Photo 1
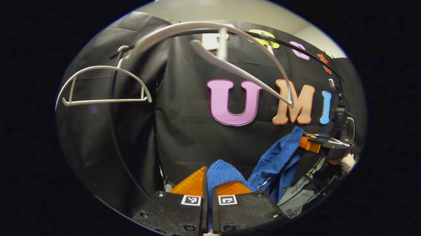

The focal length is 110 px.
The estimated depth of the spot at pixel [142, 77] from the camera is 451 millimetres.
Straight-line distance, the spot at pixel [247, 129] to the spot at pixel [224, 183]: 513 millimetres.
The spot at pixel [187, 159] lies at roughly 662 millimetres from the camera.
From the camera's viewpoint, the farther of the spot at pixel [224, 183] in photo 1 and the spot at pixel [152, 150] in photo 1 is the spot at pixel [152, 150] in photo 1.
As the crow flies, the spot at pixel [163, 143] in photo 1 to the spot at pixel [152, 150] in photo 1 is 106 millimetres.
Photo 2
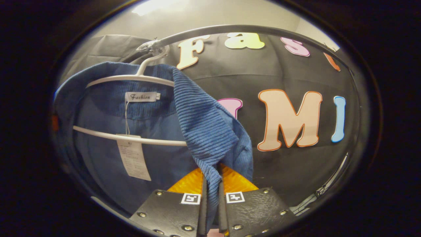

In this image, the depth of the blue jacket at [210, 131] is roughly 130 millimetres.
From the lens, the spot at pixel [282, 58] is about 369 millimetres away.
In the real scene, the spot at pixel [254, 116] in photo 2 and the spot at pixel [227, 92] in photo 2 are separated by 180 millimetres, point to point.
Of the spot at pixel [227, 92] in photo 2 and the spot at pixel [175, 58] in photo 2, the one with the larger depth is the spot at pixel [175, 58] in photo 2.
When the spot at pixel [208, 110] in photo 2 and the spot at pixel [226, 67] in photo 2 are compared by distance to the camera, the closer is the spot at pixel [208, 110] in photo 2.
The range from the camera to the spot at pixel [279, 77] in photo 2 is 382 millimetres.
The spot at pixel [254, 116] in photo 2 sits 439 millimetres from the camera.
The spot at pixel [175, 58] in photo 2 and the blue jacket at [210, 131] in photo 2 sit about 751 millimetres from each other.
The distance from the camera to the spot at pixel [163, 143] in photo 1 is 679 millimetres.
